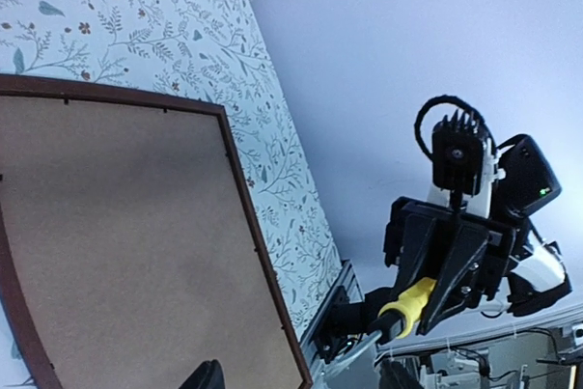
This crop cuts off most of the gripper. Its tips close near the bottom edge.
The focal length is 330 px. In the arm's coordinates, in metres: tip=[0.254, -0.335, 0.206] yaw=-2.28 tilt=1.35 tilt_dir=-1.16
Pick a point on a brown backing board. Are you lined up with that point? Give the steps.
Brown backing board: at (125, 97)
Going straight down, the gripper lands at: (52, 361)
Offset right in the image ≈ -0.030 m (measured parallel to the ground, though from here the point appears right of the landing spot)
Offset up in the image ≈ 0.243 m
Image right, in the arm's axes = (cos(yaw), sin(yaw)) = (cos(-2.28), sin(-2.28)) = (-0.651, -0.759)
Image up, in the arm's axes = (-sin(yaw), cos(yaw)) = (0.759, -0.651)
Move = offset right · image right + offset up · image up = -0.030 · (-0.651, -0.759) + 0.243 · (0.759, -0.651) = (0.204, -0.135) m
Goal = tip + move = (0.254, -0.335) + (0.204, -0.135) = (0.458, -0.470) m
Distance to move = √(0.204² + (-0.135)²) = 0.245 m
Lined up (within 0.02 m)? 0.245 ≥ 0.02, so no
